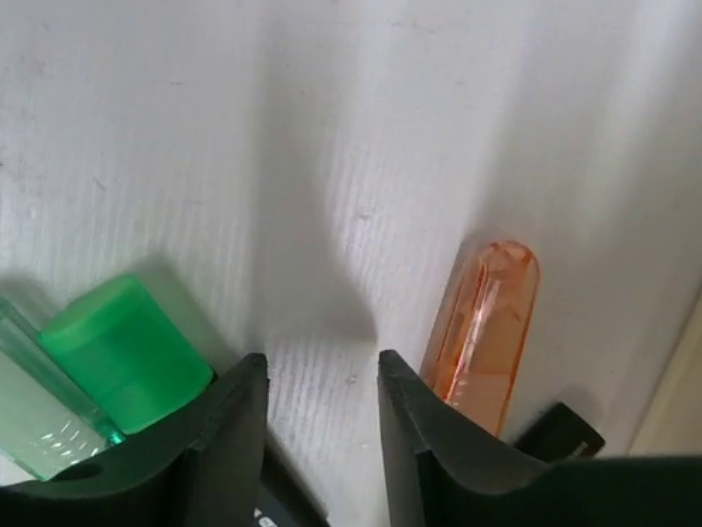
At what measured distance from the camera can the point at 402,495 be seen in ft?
0.286

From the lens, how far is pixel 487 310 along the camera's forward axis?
0.499 ft

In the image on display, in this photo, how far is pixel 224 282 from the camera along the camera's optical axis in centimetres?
14.1

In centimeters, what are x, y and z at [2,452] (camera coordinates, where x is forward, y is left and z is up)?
(13.1, 8.5, -4.6)

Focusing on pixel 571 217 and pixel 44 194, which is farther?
pixel 571 217

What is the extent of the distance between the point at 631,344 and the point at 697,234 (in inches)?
1.56

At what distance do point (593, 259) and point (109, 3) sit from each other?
5.60 inches

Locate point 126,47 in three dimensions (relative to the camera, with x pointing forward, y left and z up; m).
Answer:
(0.119, 0.047, 0.046)

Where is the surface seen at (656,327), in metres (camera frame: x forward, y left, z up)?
(0.183, -0.100, -0.021)

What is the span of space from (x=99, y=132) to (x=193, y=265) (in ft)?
0.120

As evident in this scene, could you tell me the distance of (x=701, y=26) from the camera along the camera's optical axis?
5.97 inches

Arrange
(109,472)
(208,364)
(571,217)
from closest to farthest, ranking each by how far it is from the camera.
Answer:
1. (109,472)
2. (208,364)
3. (571,217)

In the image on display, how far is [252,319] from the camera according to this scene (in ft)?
0.479

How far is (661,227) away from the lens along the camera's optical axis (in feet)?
0.558

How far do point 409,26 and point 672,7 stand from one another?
0.072 metres

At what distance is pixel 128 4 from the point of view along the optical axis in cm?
11.7

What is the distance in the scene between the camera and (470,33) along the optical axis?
0.449 feet

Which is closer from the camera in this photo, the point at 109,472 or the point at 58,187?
the point at 109,472

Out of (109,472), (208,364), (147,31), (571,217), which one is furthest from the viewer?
(571,217)

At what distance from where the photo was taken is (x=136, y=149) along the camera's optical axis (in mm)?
126

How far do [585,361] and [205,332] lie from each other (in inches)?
4.71

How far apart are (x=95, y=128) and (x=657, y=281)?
0.165 metres
